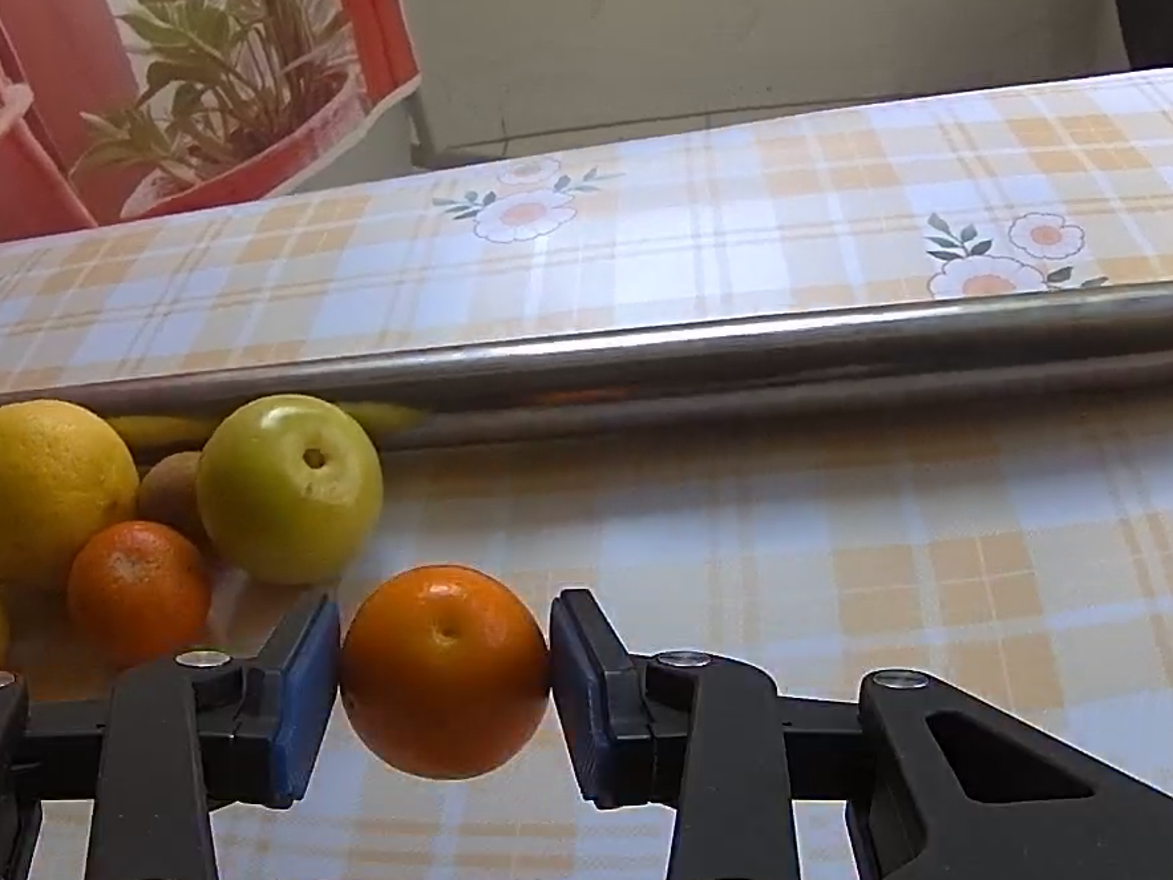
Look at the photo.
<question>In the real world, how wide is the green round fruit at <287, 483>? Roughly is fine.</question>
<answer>approx. 5cm</answer>
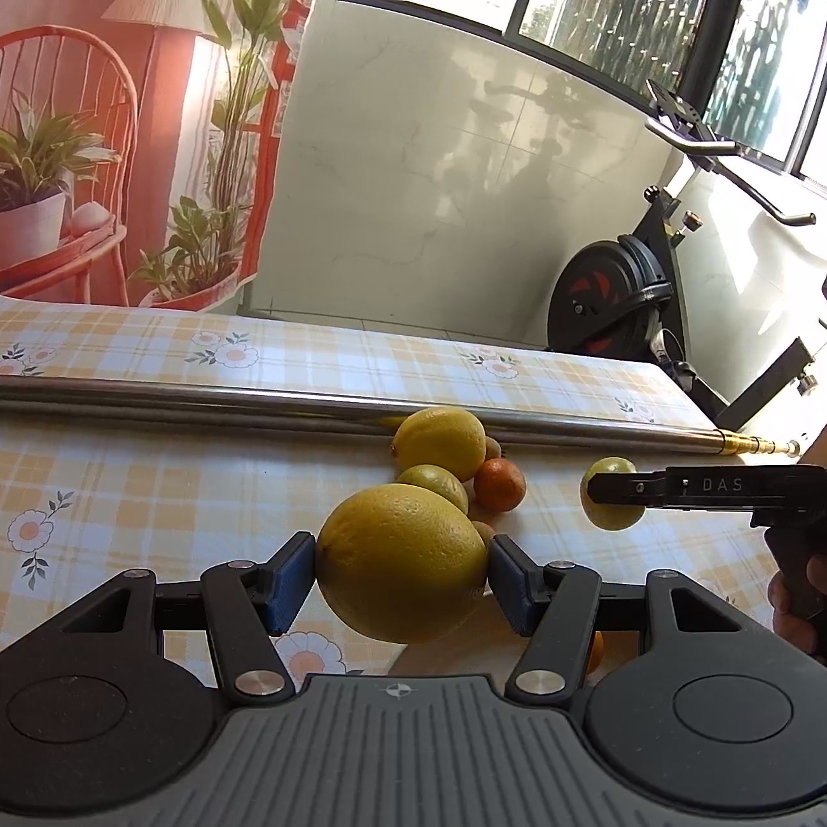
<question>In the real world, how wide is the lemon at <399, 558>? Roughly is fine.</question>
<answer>approx. 5cm</answer>
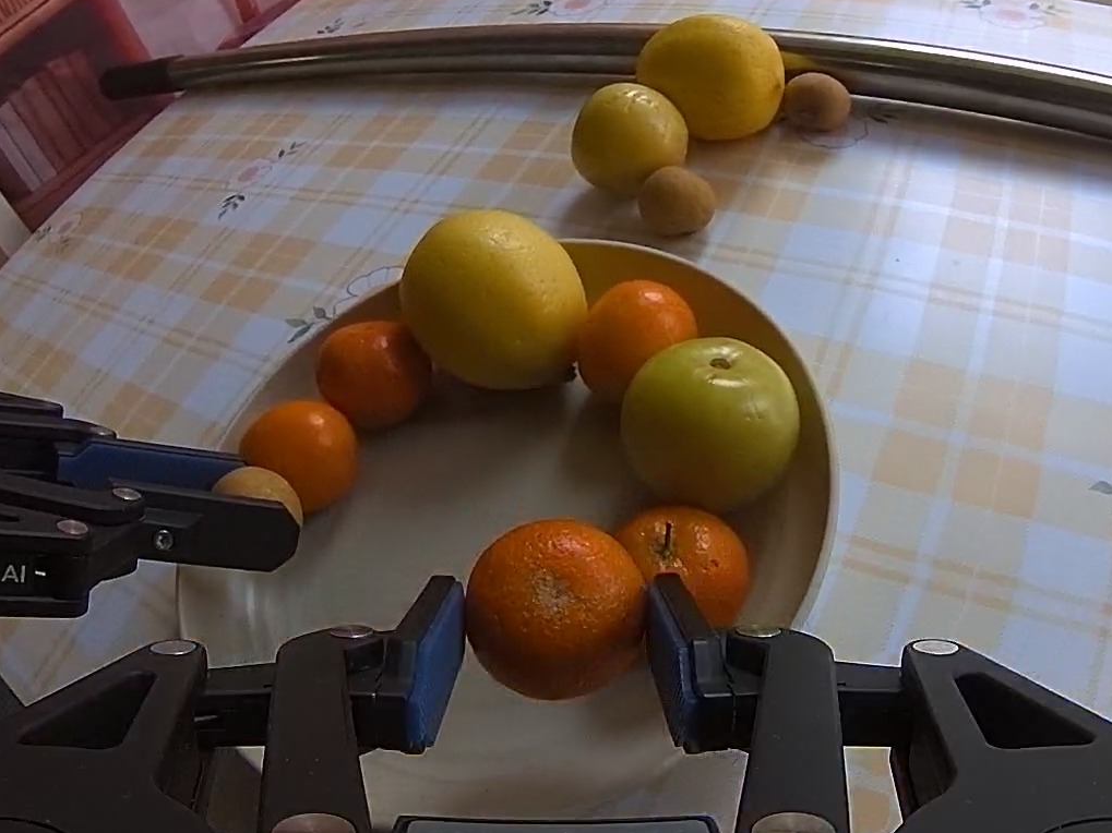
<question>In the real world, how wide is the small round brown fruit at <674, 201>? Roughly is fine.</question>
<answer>approx. 3cm</answer>
